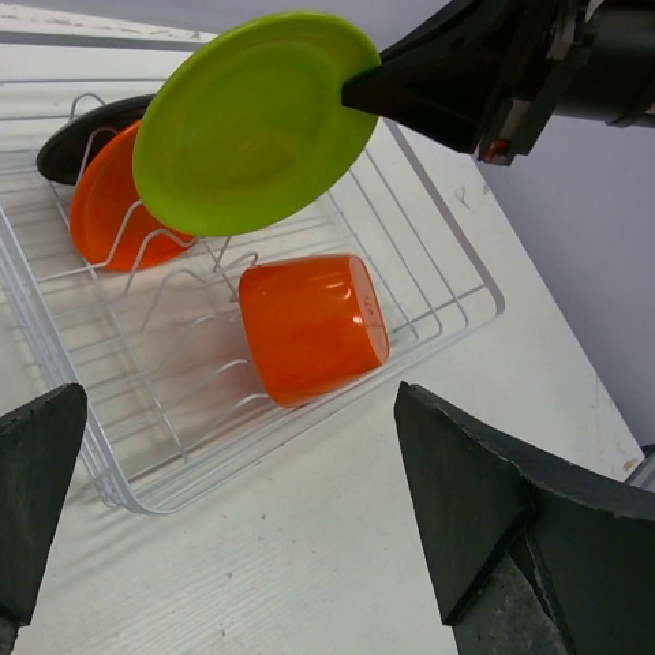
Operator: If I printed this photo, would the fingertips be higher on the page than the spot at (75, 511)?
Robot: Yes.
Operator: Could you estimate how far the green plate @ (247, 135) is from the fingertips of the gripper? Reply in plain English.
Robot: Approximately 21.5 cm.
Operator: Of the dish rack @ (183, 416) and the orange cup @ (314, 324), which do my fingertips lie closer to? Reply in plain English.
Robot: That's the orange cup.
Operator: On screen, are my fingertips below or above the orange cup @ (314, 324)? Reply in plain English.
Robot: The fingertips appear below the orange cup @ (314, 324) in the frame.
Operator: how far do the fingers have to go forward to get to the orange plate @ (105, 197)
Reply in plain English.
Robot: About 22.0 cm, forward only.
